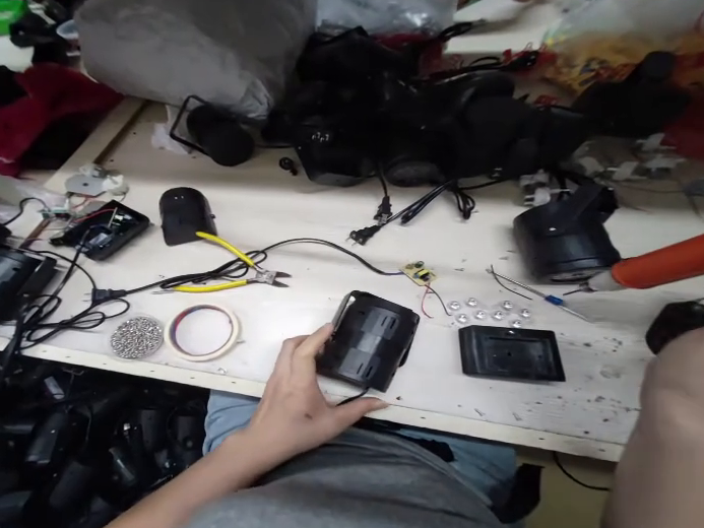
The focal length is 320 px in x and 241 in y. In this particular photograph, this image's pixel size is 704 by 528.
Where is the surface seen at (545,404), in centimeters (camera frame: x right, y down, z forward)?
(19.3, 19.4, 37.1)

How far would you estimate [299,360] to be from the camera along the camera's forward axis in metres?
0.277

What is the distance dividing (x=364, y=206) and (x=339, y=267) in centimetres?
13.3

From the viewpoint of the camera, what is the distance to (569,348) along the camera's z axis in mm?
405

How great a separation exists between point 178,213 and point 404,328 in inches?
13.59

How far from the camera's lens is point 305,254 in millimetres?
431

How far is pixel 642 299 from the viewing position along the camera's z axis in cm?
44.9

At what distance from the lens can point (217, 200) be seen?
467 mm

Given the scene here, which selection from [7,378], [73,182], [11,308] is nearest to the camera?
[11,308]

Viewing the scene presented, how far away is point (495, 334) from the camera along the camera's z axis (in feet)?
1.207

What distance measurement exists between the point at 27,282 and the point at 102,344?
5.81 inches

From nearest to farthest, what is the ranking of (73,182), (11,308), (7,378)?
(11,308) → (73,182) → (7,378)

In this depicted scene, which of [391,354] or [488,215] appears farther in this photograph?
[488,215]

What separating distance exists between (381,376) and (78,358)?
35.8 centimetres

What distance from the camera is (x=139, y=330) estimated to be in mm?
342

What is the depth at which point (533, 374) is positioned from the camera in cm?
35.8

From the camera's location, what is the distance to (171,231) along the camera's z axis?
0.396 meters

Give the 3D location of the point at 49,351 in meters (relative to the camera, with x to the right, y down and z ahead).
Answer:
(-0.375, 0.145, 0.316)

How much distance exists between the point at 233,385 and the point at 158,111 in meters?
0.660

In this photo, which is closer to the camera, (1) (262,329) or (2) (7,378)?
(1) (262,329)

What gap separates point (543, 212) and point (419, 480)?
1.241 ft

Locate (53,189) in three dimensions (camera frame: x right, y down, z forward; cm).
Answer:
(-47.3, -16.1, 42.1)

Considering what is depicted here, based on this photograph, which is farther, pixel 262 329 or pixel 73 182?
pixel 73 182
